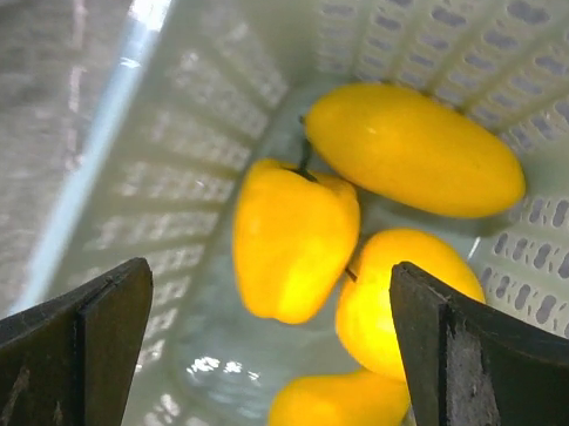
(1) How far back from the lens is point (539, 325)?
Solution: Roughly 20.1 cm from the viewpoint.
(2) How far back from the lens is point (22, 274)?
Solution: Roughly 33.0 cm from the viewpoint.
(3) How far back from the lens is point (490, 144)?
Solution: Roughly 23.4 cm from the viewpoint.
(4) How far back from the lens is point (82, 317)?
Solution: Roughly 10.1 cm from the viewpoint.
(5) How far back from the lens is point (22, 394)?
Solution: Roughly 7.9 cm from the viewpoint.
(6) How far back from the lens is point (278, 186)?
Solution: Roughly 23.8 cm from the viewpoint.
